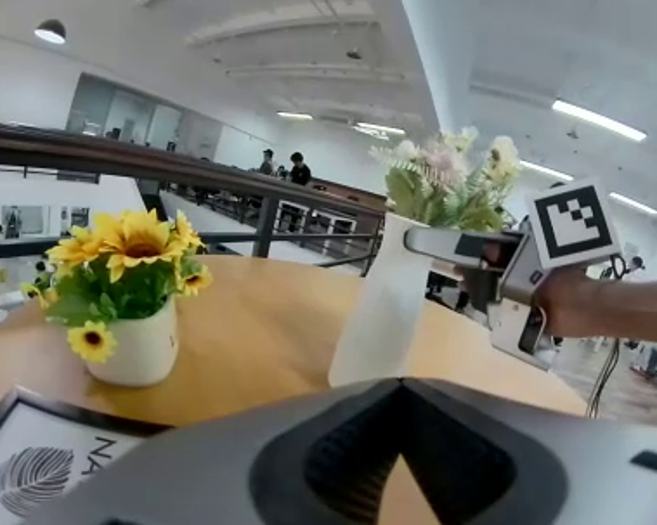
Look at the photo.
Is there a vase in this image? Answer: Yes.
